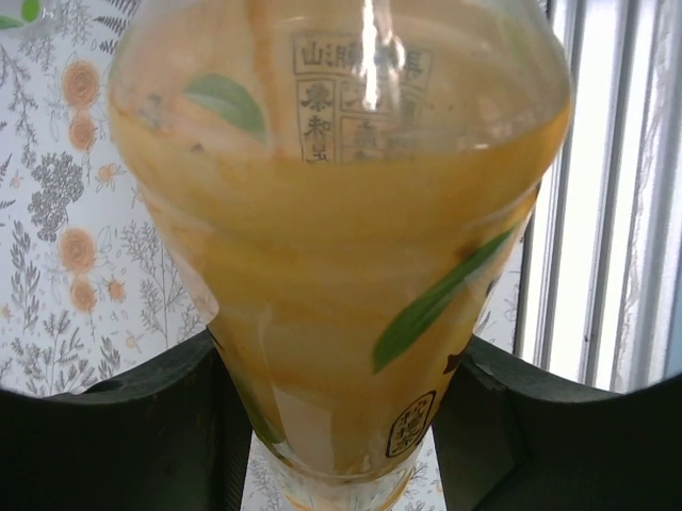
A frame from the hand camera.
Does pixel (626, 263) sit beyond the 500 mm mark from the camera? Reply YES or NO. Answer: NO
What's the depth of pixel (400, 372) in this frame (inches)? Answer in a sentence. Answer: Along the camera's viewing axis, pixel (400, 372) is 3.1 in out.
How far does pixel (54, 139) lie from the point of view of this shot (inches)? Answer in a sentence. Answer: From the lens, pixel (54, 139) is about 14.8 in away.
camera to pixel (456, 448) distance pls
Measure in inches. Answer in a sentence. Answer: Seen from the camera, pixel (456, 448) lies at a depth of 3.8 in.
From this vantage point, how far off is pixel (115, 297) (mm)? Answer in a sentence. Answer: Pixel (115, 297) appears at a camera distance of 375 mm.
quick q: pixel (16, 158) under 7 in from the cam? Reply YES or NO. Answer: NO
